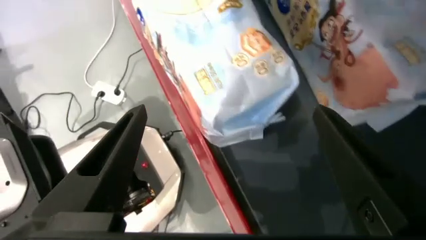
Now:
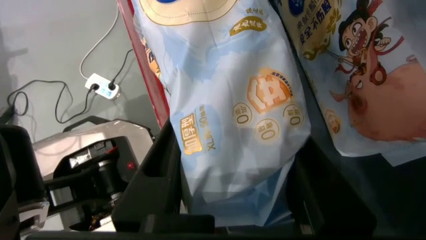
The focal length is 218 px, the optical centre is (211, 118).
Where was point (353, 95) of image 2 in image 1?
[334, 75]
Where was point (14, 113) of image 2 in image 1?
[28, 127]
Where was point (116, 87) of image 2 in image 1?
[121, 92]
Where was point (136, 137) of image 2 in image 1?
[146, 137]
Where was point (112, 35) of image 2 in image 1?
[112, 42]
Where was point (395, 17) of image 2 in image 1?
[355, 14]
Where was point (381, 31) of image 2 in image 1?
[347, 25]
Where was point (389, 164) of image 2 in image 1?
[374, 130]
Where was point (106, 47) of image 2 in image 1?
[107, 54]
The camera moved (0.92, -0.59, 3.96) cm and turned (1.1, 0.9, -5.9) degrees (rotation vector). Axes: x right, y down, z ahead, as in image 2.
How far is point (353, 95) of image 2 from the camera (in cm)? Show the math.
Same point in image 1: (334, 75)
Lens distortion: small
Corrected for the turn = (334, 75) rotated by (-1.1, -0.9, 5.9) degrees = (333, 92)
Parallax in x = 333 - 353 = -20 px
Pixels from centre = 333 - 211 = 122 px
Depth = (focal length · move right - pixels from centre · move ahead) / parallax = (218 · 0.92 - 122 · 3.96) / (-20) = (200.56 - 483.12) / (-20) = -282.56 / (-20) = 14.1 cm
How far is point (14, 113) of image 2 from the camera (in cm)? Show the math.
Same point in image 1: (28, 127)
Lens distortion: small
Corrected for the turn = (28, 127) rotated by (-1.1, -0.9, 5.9) degrees = (22, 112)
Parallax in x = 22 - 14 = 8 px, too small to triangulate
Estimated depth ≈ 118.8 cm
